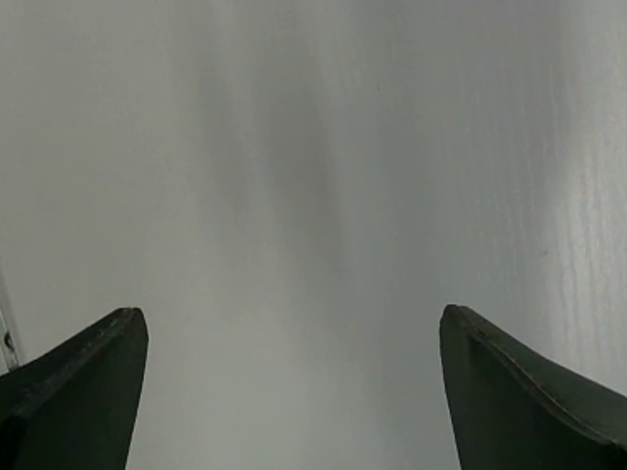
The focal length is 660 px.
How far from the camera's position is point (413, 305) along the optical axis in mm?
247

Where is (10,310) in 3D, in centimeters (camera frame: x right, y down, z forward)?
(-14.2, 3.5, 29.8)

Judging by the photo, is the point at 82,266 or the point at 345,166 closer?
the point at 345,166

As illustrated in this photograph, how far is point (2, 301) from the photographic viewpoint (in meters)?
0.302

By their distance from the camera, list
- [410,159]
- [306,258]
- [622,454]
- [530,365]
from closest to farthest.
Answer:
1. [622,454]
2. [530,365]
3. [410,159]
4. [306,258]

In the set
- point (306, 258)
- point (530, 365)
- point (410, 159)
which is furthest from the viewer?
point (306, 258)

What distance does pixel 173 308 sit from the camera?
0.899 ft

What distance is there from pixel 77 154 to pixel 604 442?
23.7cm

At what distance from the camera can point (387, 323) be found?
9.91 inches

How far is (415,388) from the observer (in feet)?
0.841

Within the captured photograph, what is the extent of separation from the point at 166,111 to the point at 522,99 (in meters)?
0.130

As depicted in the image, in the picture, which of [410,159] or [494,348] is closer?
[494,348]

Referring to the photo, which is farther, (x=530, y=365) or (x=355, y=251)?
(x=355, y=251)

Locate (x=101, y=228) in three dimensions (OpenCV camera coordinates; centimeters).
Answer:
(-9.0, -0.3, 27.2)

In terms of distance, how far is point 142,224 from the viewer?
266 mm

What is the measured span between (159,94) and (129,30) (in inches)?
1.03

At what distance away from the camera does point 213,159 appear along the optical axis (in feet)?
0.823

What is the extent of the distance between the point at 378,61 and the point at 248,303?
107 mm

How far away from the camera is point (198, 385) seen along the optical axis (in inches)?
11.09

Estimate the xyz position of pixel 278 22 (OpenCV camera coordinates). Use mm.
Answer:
(-13, -75, 230)

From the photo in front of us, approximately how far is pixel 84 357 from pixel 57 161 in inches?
7.13

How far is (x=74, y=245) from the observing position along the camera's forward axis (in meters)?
0.278

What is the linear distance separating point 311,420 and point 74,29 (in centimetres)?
18.4
